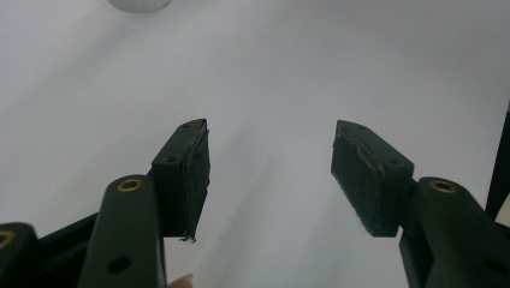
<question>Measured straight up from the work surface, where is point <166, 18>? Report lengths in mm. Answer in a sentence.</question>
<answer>Measured up from the work surface, point <166, 18> is at 0 mm.</answer>
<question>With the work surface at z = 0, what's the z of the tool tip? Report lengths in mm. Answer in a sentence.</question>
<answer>The tool tip's height over the work surface is 70 mm.</answer>
